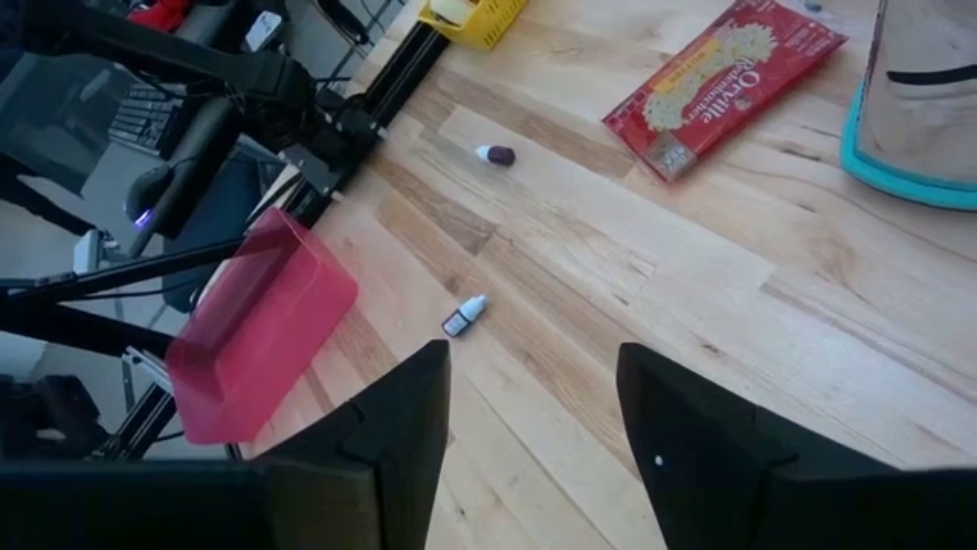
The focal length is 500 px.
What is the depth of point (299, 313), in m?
0.55
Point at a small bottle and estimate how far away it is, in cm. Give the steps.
Position in the image: (466, 313)
Edge pixels: (447, 333), (484, 296)
Apparent size = sqrt((484 - 447)^2 + (333 - 296)^2) = 52 px
Physical size: about 4.8 cm
Depth = focal length * physical size / apparent size = 500 * 4.8 / 52 = 46.2 cm
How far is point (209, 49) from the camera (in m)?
0.57
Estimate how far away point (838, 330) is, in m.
0.31
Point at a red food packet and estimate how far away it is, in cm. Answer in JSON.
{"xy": [760, 45], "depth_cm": 39.6}
